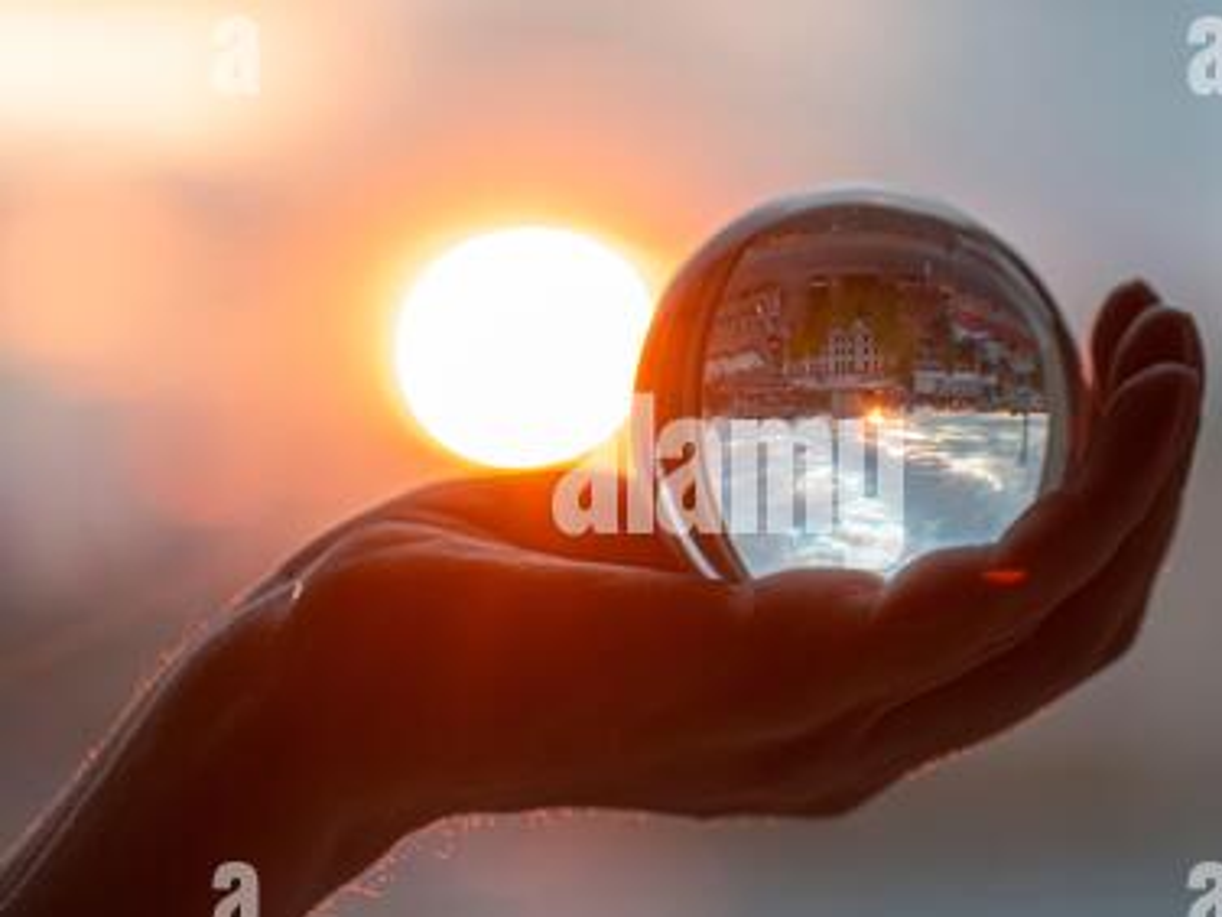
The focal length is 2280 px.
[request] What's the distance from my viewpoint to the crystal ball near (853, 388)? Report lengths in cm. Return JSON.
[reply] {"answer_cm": 41.3}
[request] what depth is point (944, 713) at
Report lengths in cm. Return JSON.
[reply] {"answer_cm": 40.2}
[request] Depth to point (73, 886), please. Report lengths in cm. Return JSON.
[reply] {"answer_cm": 42.2}
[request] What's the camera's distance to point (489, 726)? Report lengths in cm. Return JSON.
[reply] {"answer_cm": 40.6}
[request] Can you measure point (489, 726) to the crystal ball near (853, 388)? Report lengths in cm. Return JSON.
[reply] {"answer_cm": 8.9}
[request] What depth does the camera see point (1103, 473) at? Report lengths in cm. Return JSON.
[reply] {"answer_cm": 37.0}
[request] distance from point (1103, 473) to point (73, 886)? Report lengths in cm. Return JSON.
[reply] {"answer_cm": 20.4}
